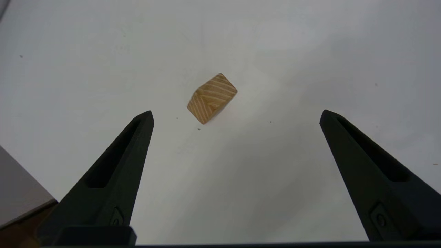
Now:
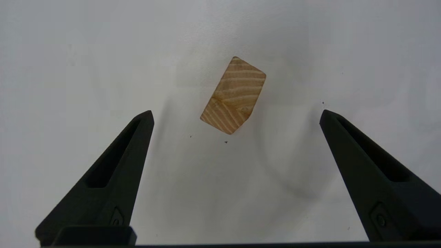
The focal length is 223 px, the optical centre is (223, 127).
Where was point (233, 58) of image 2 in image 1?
[219, 74]
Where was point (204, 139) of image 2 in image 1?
[185, 122]
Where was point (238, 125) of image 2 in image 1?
[208, 116]
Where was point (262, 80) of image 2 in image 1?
[233, 93]
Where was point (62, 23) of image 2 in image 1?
[124, 22]
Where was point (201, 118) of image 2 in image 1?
[187, 107]
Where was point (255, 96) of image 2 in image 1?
[224, 101]
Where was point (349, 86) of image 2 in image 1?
[289, 115]
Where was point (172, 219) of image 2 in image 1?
[144, 176]
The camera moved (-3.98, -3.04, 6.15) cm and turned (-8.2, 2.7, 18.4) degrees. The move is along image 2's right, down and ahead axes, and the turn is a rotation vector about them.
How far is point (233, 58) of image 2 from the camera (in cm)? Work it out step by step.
In image 1: (219, 74)
Lens distortion: small
Without the rotation = (219, 74) rotated by (8.2, -2.7, -18.4) degrees = (186, 45)
Shift in x = 186 − 233 = -47 px
Pixels from centre = 186 − 223 = -37 px
Depth = (focal length × move right − pixels from centre × move ahead) / shift = (223 × (-3.98) − (-37) × 6.15) / (-47) = (-887.54 − (-227.55)) / (-47) = -659.99 / (-47) = 14.0 cm
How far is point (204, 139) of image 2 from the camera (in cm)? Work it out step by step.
In image 1: (185, 122)
Lens distortion: small
Without the rotation = (185, 122) rotated by (8.2, -2.7, -18.4) degrees = (169, 104)
Shift in x = 169 − 204 = -35 px
Pixels from centre = 169 − 223 = -54 px
Depth = (focal length × move right − pixels from centre × move ahead) / shift = (223 × (-3.98) − (-54) × 6.15) / (-35) = (-887.54 − (-332.1)) / (-35) = -555.44 / (-35) = 15.9 cm
